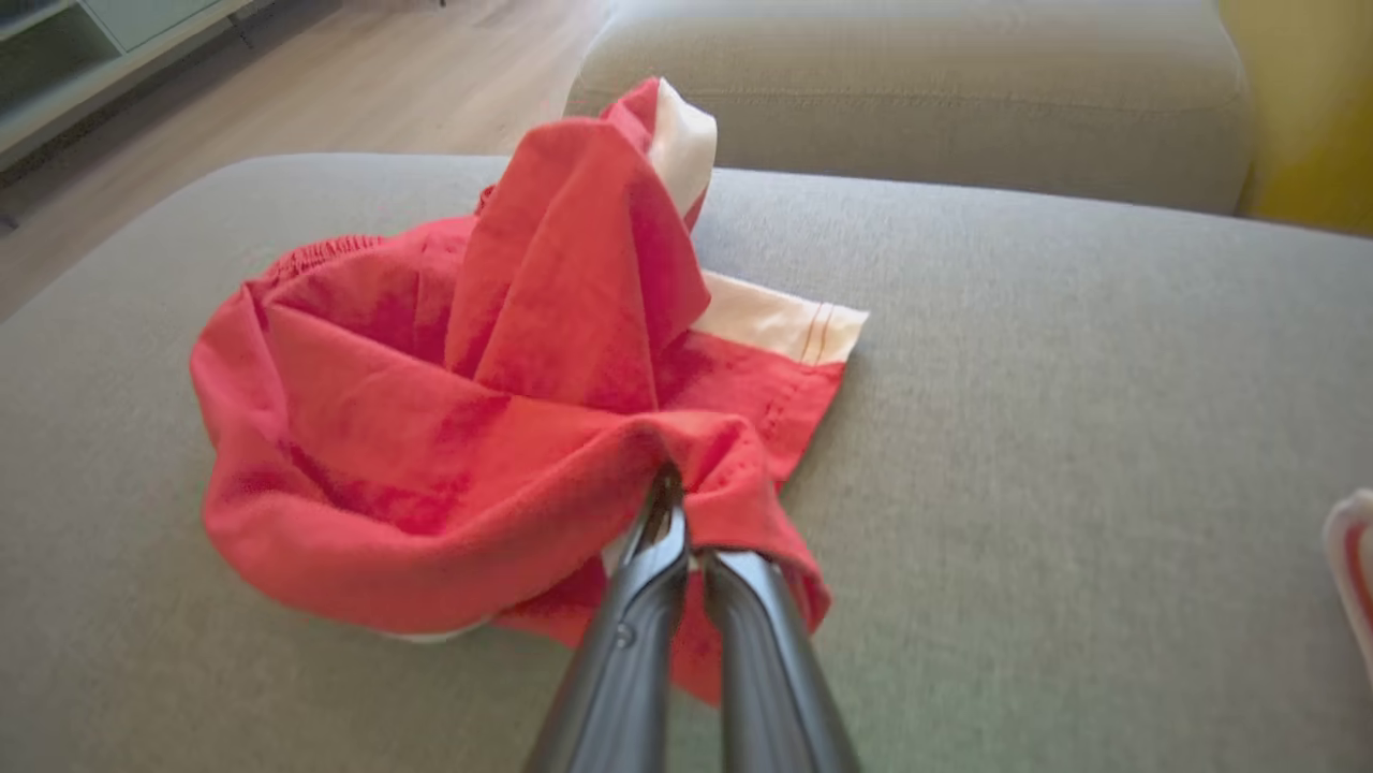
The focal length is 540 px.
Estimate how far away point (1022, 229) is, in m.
0.23
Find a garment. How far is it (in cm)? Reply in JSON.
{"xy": [429, 408], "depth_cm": 16.0}
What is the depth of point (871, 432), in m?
0.17
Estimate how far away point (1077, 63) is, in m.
0.38
